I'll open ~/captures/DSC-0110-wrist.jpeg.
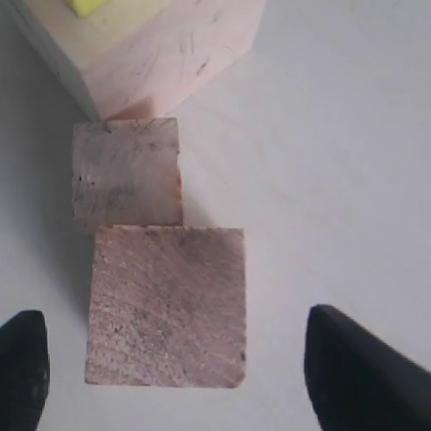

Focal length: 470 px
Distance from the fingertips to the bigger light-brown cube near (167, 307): 25 mm.
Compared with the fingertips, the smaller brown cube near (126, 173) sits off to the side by 16 mm to the left.
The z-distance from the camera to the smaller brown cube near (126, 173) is 164 mm.
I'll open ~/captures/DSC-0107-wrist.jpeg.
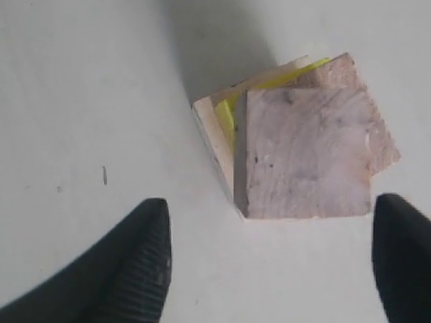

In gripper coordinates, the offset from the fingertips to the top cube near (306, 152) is 11 mm to the right, 8 mm up and 29 mm forward.
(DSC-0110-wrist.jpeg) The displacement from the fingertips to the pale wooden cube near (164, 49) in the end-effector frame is 3 mm to the left, 69 mm up and 63 mm forward.
